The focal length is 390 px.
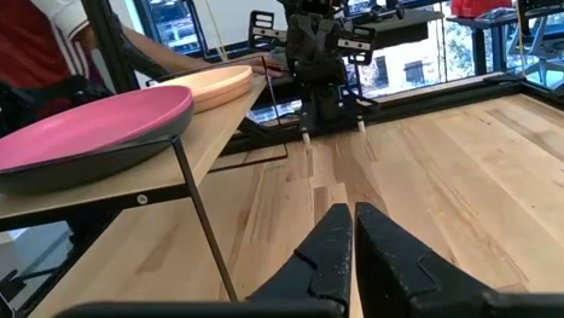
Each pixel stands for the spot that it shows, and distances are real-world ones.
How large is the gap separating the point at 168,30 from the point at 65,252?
3.364 meters

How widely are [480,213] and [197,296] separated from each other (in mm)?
305

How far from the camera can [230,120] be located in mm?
430

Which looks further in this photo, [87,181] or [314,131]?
[314,131]

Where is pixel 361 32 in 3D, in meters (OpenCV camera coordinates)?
(0.118, -0.187, 0.567)

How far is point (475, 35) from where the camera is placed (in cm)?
259.2

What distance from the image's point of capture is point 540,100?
0.652m

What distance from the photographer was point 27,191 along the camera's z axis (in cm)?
30.9

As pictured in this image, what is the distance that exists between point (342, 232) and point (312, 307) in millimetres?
48

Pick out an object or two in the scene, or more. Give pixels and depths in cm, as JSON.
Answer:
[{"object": "shelf", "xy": [102, 195], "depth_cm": 29.2}]

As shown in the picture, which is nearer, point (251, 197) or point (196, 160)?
point (196, 160)

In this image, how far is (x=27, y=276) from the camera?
48.5 cm

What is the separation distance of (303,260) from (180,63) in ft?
2.419

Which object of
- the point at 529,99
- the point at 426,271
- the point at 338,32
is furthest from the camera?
the point at 529,99

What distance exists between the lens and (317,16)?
21.67 inches

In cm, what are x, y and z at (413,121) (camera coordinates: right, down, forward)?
(24.5, -7.0, 71.0)

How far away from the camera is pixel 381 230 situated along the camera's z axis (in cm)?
8.4

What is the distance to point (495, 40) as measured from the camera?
2.915 metres
